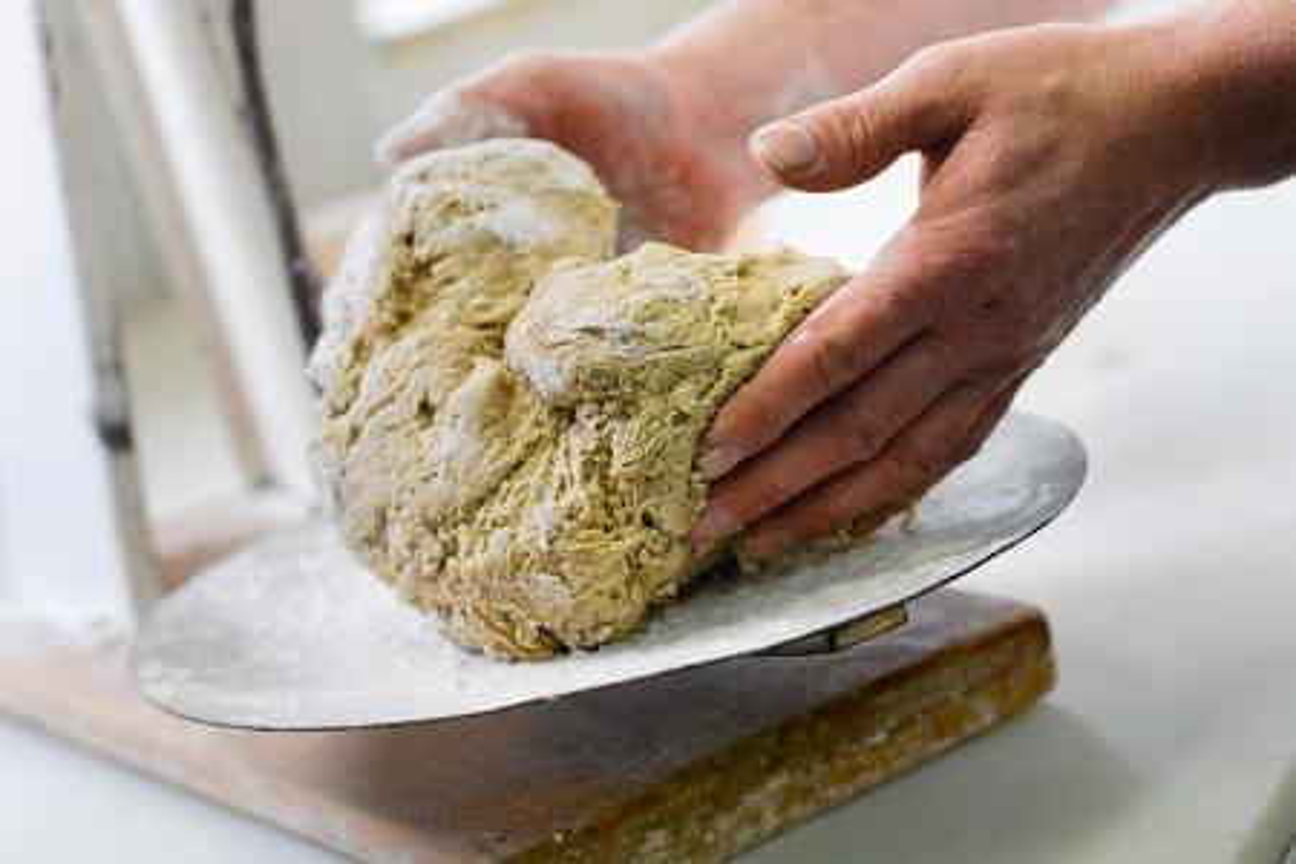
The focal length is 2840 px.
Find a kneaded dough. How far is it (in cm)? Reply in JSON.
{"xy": [531, 393], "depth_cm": 83.6}
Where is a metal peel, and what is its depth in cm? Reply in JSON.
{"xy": [401, 658], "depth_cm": 85.4}
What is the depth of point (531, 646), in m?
0.820
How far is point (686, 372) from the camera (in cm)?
81.0
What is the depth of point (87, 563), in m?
1.098
